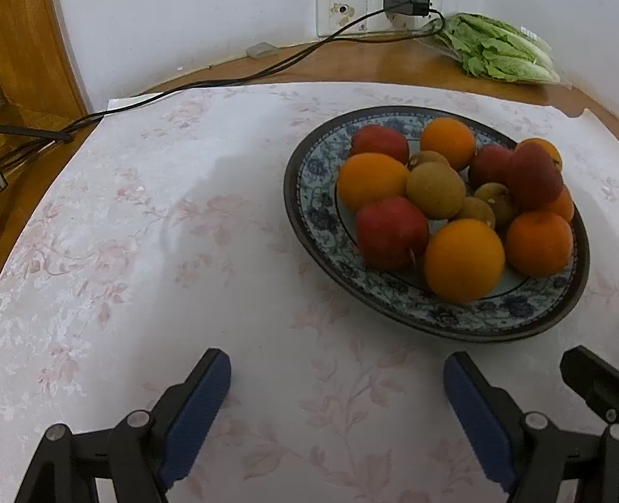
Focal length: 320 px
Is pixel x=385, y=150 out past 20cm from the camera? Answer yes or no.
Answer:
no
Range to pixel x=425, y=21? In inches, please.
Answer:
17.3in
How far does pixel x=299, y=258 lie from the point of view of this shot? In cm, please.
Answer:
15.1cm
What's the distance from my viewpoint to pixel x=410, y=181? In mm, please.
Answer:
132mm
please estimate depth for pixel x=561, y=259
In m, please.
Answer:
0.115m
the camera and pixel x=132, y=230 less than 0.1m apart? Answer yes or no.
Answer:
no
